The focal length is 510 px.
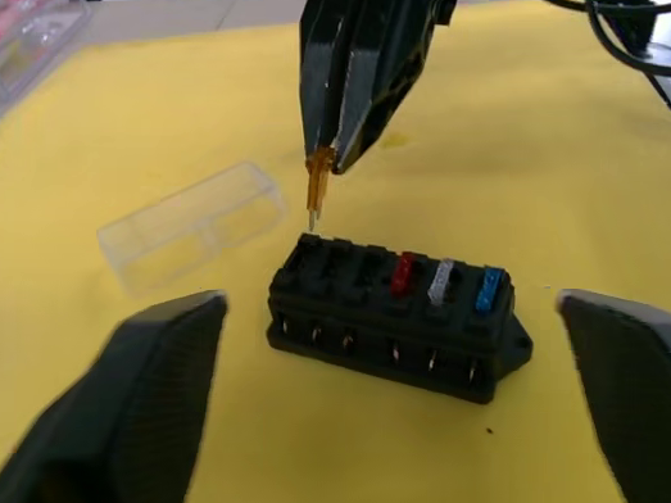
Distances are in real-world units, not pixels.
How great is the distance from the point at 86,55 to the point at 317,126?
0.476m

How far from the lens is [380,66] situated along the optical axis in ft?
0.403

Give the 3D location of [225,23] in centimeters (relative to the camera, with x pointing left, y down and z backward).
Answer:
(12.0, -24.8, -55.7)

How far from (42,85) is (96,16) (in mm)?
250

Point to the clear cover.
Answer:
(193, 223)

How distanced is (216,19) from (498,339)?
1.746 feet

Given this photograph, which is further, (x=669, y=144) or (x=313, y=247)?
(x=669, y=144)

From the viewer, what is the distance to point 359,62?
12.4cm

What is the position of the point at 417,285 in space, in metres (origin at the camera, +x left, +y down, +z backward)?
(-0.030, 0.012, -0.183)

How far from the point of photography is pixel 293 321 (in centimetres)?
19.7

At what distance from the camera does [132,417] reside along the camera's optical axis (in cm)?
6.0

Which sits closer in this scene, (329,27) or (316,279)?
(329,27)

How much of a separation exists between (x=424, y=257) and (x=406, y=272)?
0.012 meters

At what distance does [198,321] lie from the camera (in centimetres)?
8.5

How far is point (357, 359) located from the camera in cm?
18.5

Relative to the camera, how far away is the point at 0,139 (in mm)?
398

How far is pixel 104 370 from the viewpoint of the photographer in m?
0.065

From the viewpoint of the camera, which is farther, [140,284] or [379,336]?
[140,284]

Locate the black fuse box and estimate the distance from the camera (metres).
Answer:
[390, 313], 0.173 metres
